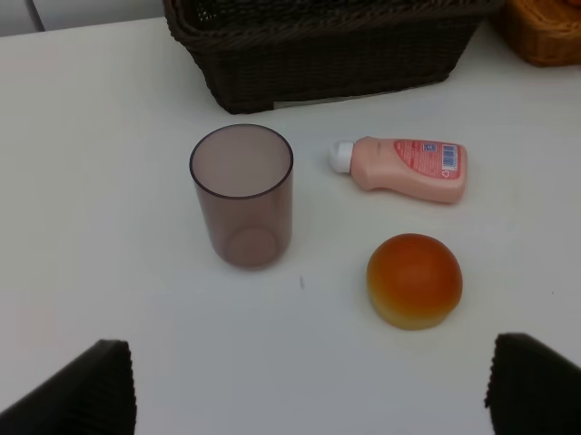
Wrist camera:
the peach-like fruit width, estimated (meters):
0.066
the peach-like fruit camera depth (meters):
0.375
distance between the pink bottle seen at (408,169) and the dark basket seen at (327,54) (meters):
0.126
